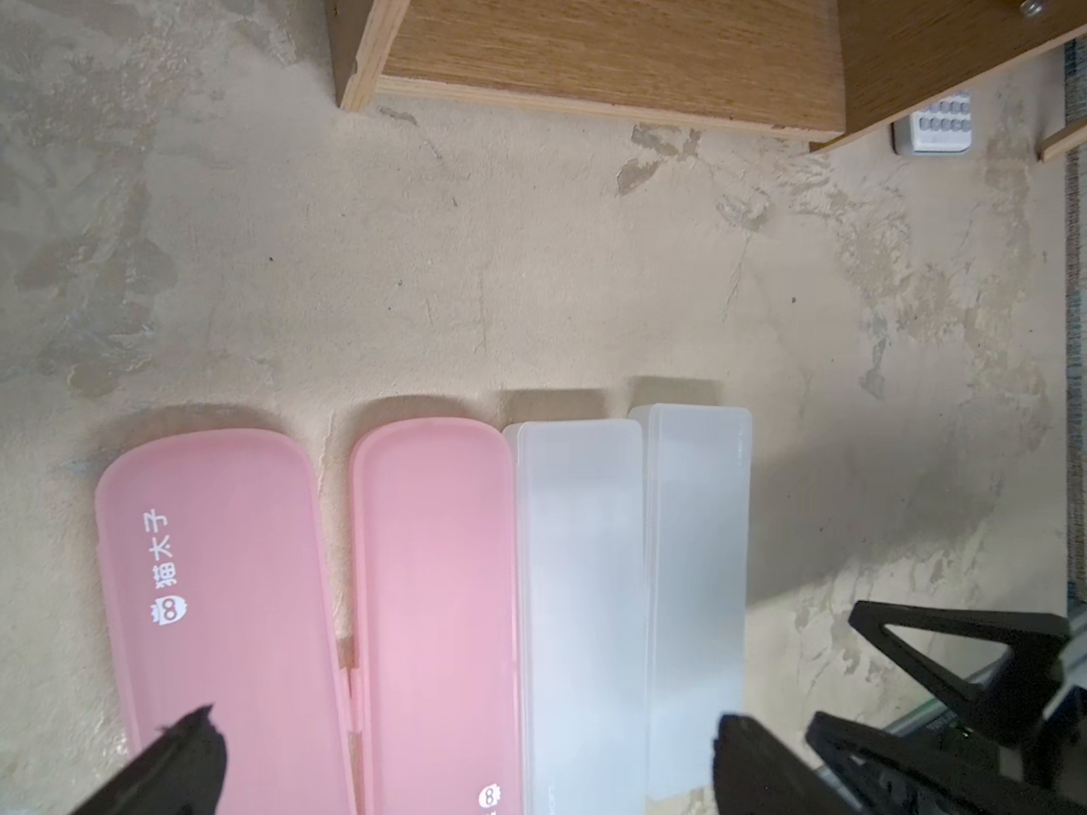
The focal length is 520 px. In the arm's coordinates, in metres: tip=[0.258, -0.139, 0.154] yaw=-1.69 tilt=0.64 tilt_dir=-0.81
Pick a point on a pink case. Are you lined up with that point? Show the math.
Pink case: at (432, 469)
Where the gripper would land if lowered straight down: (337, 575)
Gap right in the picture ≈ 0.037 m
Gap up in the picture ≈ 0.043 m
Picture right, in the arm's axes = (cos(yaw), sin(yaw)) = (cos(-1.69), sin(-1.69)) = (-0.119, -0.993)
Picture up, in the arm's axes = (-sin(yaw), cos(yaw)) = (0.993, -0.119)
Move = gap right · picture right + gap up · picture up = 0.037 · (-0.119, -0.993) + 0.043 · (0.993, -0.119) = (0.038, -0.042) m
Target = tip + move = (0.258, -0.139) + (0.038, -0.042) = (0.296, -0.181) m
Length of the move = √(0.038² + (-0.042)²) = 0.057 m
Lined up (within 0.02 m)? 0.057 ≥ 0.02, so no
